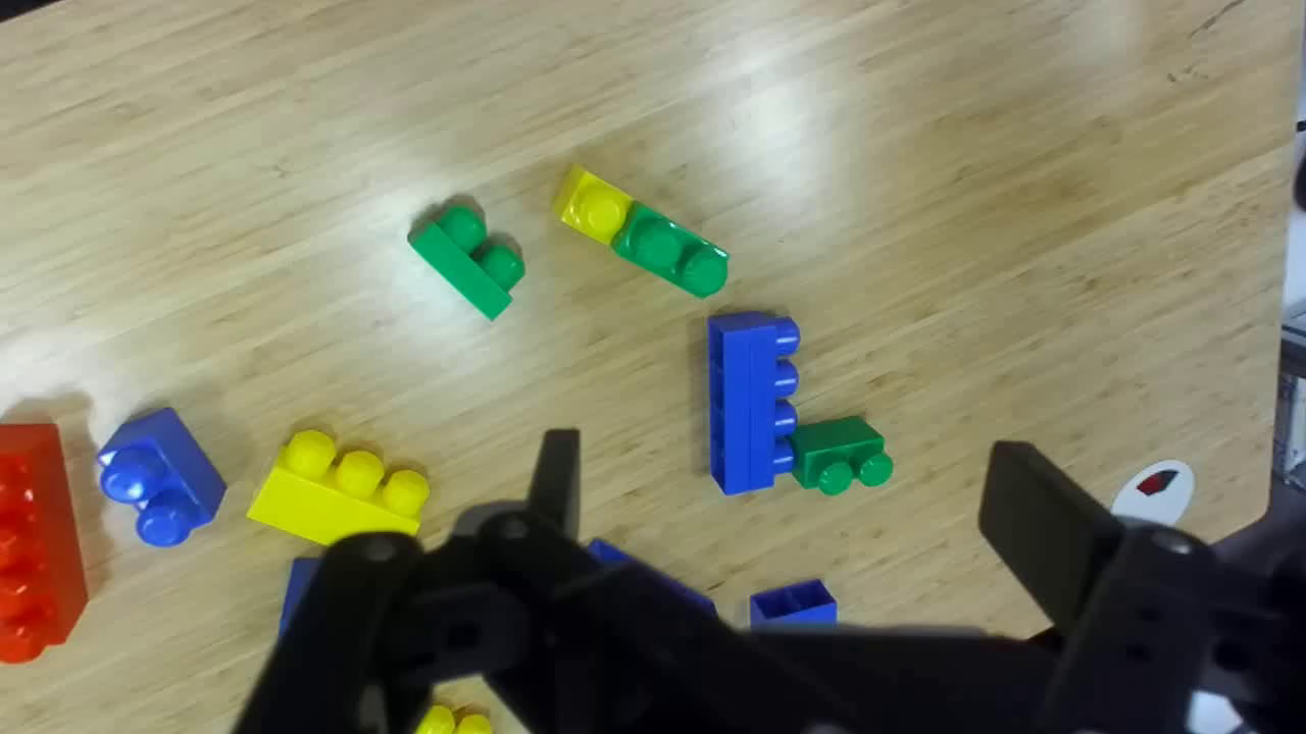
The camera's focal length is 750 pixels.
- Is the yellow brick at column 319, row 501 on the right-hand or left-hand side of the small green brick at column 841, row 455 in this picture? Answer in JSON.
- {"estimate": "left"}
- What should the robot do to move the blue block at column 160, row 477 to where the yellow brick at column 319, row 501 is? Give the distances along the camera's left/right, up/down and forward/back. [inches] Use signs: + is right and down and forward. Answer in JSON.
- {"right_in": 2.4, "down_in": 0.9, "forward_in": 2.2}
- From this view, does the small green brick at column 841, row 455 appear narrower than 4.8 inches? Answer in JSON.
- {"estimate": true}
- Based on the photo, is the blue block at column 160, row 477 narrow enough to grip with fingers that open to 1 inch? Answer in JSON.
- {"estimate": false}
